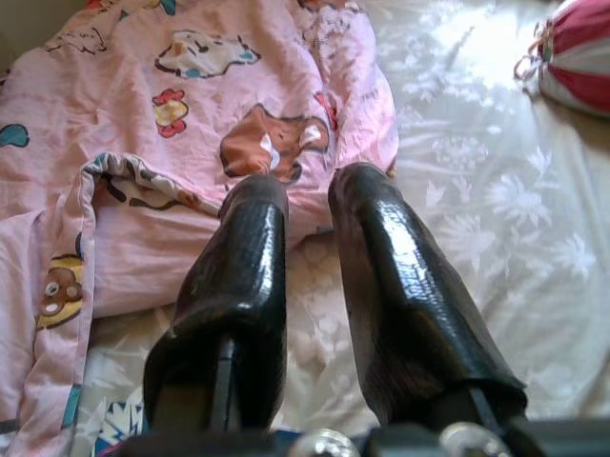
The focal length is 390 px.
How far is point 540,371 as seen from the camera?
1.197ft

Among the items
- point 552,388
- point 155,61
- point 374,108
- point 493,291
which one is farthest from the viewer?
point 155,61

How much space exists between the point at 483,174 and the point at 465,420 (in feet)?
1.800

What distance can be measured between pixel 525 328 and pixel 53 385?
0.454m

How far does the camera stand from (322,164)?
0.502m

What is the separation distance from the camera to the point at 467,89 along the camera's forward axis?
69.0 cm

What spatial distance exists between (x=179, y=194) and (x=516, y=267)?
394mm

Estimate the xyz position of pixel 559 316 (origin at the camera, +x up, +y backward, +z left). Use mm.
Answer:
(-96, -402, -277)

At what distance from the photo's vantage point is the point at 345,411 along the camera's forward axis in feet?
1.123

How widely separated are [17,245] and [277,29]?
599mm

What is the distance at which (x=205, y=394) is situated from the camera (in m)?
0.067

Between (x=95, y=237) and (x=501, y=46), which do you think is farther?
(x=501, y=46)

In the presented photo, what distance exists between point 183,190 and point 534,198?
0.459 metres

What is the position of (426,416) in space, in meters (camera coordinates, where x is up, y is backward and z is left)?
(-0.036, -0.072, -0.024)

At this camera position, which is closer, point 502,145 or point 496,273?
point 496,273

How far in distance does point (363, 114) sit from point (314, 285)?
28.2cm

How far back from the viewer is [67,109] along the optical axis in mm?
596

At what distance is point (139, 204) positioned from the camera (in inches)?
16.48

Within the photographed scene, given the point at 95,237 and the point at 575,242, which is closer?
the point at 95,237

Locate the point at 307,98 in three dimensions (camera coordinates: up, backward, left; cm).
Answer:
(20.2, -60.0, -1.0)

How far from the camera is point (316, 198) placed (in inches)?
16.45

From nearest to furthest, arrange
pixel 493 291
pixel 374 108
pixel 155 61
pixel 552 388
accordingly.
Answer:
pixel 552 388, pixel 493 291, pixel 374 108, pixel 155 61

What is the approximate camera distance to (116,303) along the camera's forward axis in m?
0.374
